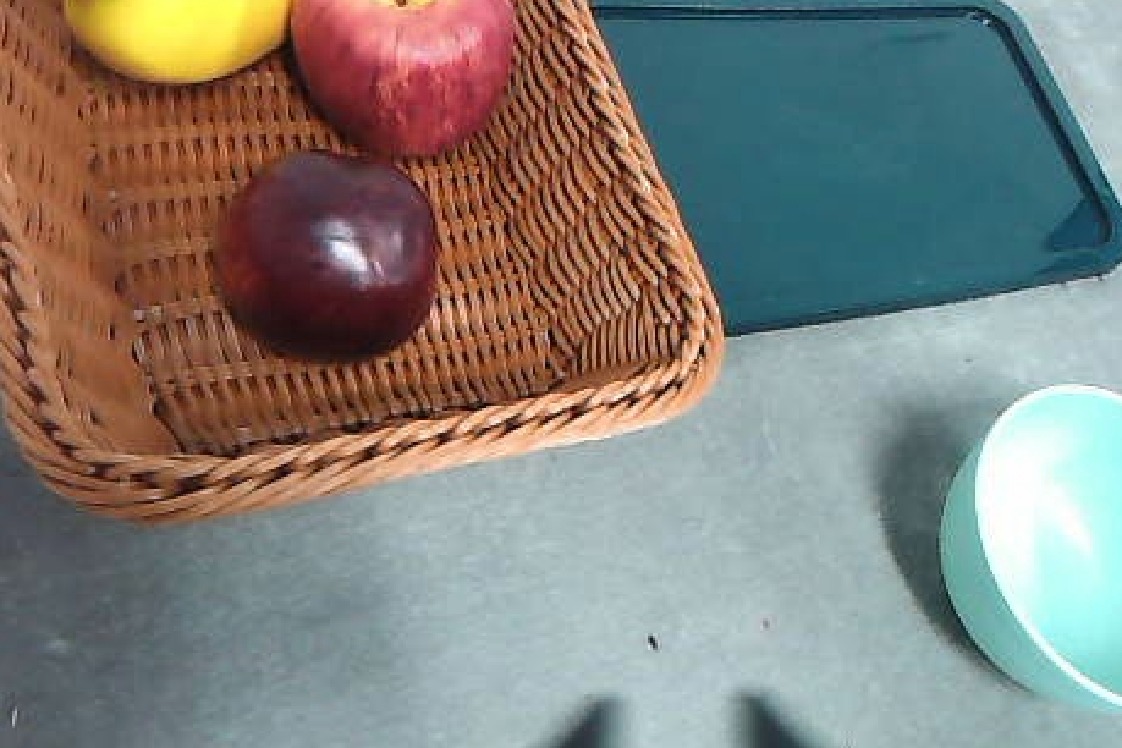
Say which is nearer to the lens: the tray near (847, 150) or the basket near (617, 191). basket
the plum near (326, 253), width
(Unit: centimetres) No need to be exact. 6
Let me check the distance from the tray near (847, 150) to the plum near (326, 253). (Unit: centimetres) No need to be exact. 27
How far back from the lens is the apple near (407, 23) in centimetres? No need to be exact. 34
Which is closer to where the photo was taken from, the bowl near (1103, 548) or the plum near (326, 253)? plum
